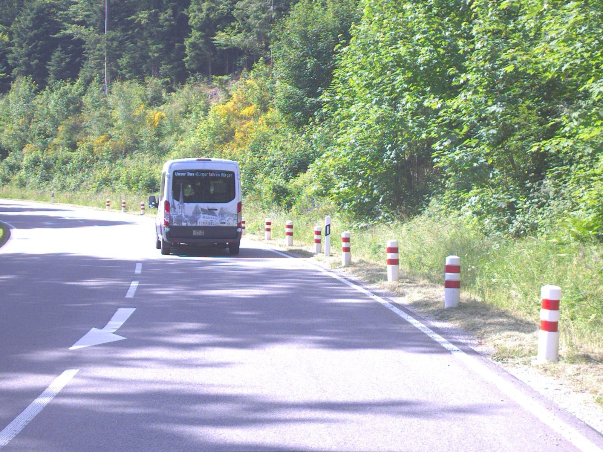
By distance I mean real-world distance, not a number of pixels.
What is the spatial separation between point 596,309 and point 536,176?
29.6 ft

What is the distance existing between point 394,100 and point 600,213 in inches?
609

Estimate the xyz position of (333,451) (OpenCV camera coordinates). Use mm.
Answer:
(197, 1392, 8007)

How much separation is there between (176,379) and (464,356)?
3.30 metres

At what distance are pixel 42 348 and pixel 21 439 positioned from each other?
5.07m

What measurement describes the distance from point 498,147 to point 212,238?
761 centimetres

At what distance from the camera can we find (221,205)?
31.7 metres

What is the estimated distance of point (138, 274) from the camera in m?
24.9

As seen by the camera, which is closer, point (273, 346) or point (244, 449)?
point (244, 449)

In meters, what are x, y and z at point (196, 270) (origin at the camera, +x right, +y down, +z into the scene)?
(-2.15, 0.90, 26.41)

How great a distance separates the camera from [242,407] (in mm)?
9630

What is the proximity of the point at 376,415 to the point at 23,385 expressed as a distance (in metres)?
3.11

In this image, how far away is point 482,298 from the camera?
19.7 m

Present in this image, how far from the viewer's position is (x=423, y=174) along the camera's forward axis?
115 feet

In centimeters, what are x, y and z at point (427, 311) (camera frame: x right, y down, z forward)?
(173, 117, 1775)

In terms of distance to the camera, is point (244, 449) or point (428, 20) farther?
point (428, 20)

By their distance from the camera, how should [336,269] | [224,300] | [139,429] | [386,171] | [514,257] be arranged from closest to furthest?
[139,429]
[224,300]
[514,257]
[336,269]
[386,171]

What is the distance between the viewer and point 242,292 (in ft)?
68.8

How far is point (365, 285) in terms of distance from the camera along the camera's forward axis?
22684 mm

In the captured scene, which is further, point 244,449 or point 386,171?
point 386,171

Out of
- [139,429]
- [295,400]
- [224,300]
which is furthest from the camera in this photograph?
[224,300]

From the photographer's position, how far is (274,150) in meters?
71.1

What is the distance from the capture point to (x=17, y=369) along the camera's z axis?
38.2 feet
